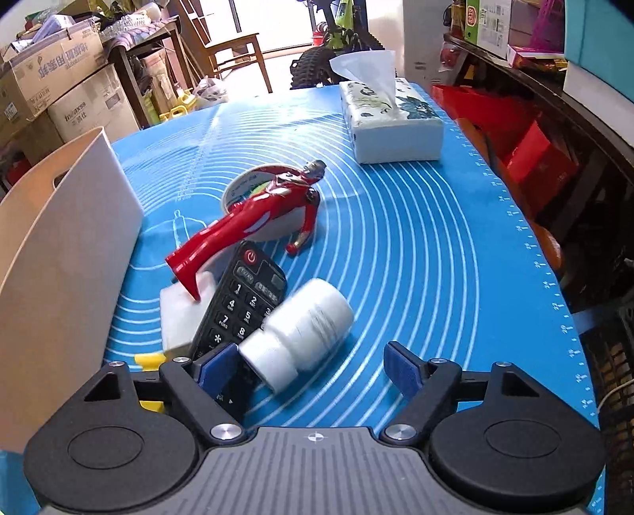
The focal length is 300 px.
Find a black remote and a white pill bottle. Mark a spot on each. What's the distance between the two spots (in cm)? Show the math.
Black remote: at (252, 287), depth: about 18.2 cm
White pill bottle: at (302, 329), depth: about 15.9 cm
Gap in the image plane: about 3.9 cm
Depth gap = 18.2 - 15.9 = 2.3 cm
Straight-line distance = sqrt(gap in the image plane^2 + depth gap^2) = sqrt(3.9^2 + 2.3^2) = 4.5 cm
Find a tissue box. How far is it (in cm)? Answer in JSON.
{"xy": [384, 134], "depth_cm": 25.7}
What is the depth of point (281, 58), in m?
2.22
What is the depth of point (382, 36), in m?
1.19
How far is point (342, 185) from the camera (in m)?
0.27
